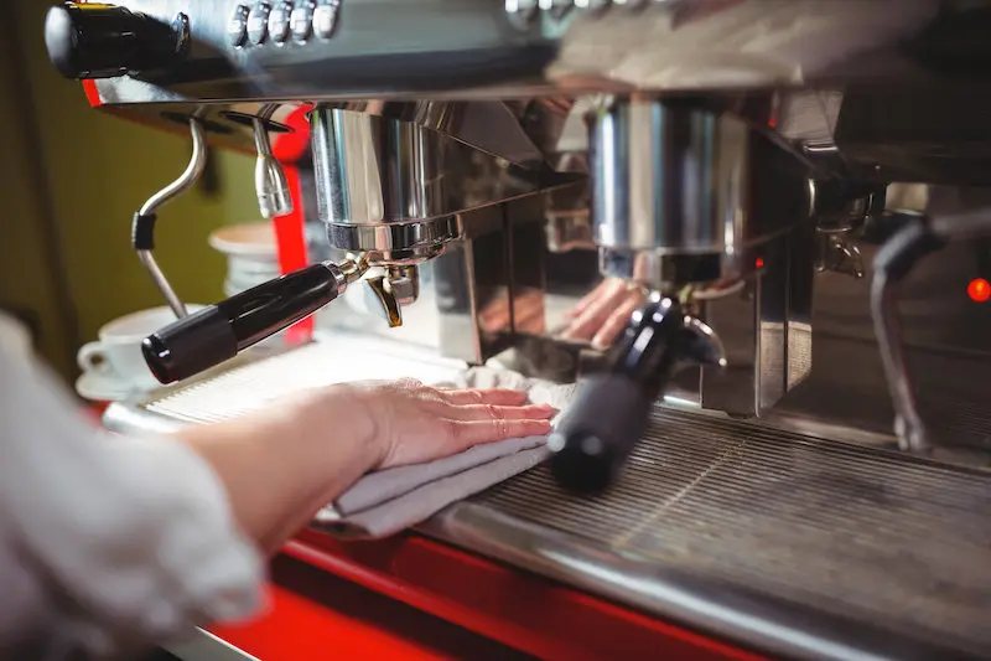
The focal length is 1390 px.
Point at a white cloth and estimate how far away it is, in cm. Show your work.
Position in the image: (445, 474)
Endpoints: (331, 533), (574, 385)
Size in pixels = √((574 − 331)² + (533 − 385)²) = 285 px
Actual size ≈ 16.7 cm
Distance from the camera = focal length × actual size / size in pixels = 1390 × 16.7 / 285 = 81.4 cm
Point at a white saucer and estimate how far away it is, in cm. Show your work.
Position in the image: (103, 387)
Endpoints: (76, 385), (135, 392)
Size in pixels = √((135 − 76)² + (392 − 385)²) = 59 px
Actual size ≈ 4.9 cm
Distance from the camera = focal length × actual size / size in pixels = 1390 × 4.9 / 59 = 115.4 cm
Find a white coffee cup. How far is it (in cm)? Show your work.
Position in the image: (126, 349)
Endpoints: (94, 373), (202, 305)
Size in pixels = √((202 − 94)² + (373 − 305)²) = 128 px
Actual size ≈ 10.4 cm
Distance from the camera = focal length × actual size / size in pixels = 1390 × 10.4 / 128 = 112.9 cm
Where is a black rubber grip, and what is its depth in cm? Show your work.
Position in the image: (238, 324)
Endpoints: (149, 366), (335, 277)
Size in pixels = √((335 − 149)² + (366 − 277)²) = 206 px
Actual size ≈ 12.3 cm
Distance from the camera = focal length × actual size / size in pixels = 1390 × 12.3 / 206 = 83.0 cm
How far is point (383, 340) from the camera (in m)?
1.098
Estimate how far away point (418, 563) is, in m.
0.812
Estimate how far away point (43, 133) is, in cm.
140.0
